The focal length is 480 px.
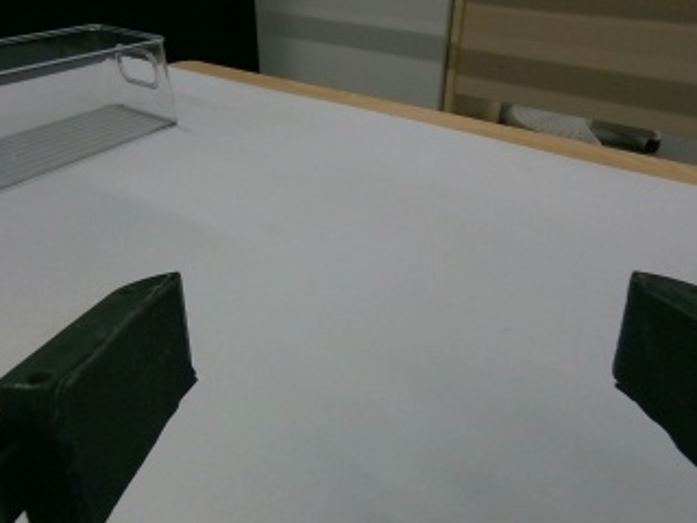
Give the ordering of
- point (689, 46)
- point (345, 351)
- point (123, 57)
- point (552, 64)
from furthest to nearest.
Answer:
point (552, 64) > point (689, 46) > point (123, 57) > point (345, 351)

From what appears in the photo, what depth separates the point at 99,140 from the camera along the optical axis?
384mm

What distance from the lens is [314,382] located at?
7.87 inches

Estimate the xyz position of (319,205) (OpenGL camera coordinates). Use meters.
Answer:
(-0.019, 0.037, -0.317)

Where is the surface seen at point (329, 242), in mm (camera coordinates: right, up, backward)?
(-11, 11, -281)

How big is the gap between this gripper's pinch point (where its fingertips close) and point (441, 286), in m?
0.141

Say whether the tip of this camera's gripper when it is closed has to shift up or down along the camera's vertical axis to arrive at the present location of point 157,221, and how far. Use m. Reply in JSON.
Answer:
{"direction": "up", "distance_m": 0.032}

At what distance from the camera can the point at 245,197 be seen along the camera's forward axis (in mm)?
327

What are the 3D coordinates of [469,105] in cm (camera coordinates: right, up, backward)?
(40.4, 52.0, -156.6)

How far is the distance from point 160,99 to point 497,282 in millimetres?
331

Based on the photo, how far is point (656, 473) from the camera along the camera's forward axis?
163 millimetres

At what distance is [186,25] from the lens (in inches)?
54.64

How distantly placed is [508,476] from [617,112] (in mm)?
1361

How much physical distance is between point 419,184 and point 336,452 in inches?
8.48

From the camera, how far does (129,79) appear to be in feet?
1.266

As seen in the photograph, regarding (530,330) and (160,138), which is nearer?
(530,330)

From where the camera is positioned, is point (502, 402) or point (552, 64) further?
point (552, 64)

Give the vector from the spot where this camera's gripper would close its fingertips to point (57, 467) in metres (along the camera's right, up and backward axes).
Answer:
(-0.048, -0.019, 0.053)

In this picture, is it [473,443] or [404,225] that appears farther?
[404,225]

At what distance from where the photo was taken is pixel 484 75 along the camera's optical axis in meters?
1.394

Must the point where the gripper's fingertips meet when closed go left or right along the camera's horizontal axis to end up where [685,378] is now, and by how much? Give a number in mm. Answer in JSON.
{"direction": "right", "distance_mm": 44}

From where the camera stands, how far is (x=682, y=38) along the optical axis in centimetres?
108.5

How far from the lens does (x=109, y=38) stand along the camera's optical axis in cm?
41.3

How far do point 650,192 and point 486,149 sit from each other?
12.4 centimetres

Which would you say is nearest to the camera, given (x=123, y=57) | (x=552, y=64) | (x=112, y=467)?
(x=112, y=467)

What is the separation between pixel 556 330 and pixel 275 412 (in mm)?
134

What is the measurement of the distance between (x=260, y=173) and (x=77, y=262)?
0.458 feet
